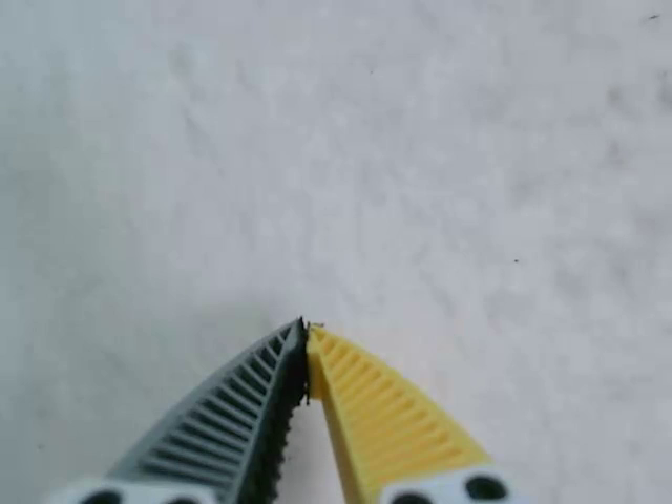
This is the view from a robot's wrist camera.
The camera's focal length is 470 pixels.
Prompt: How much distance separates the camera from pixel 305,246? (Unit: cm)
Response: Somewhere near 15.3 centimetres.

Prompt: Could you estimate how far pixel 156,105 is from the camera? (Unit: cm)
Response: Somewhere near 16.7 centimetres.

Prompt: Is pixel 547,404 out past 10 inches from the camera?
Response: no

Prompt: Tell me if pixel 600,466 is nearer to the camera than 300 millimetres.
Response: yes

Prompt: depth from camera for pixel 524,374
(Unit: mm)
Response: It's roughly 137 millimetres from the lens.

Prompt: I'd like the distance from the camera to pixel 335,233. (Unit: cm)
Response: 15.3 centimetres or so.

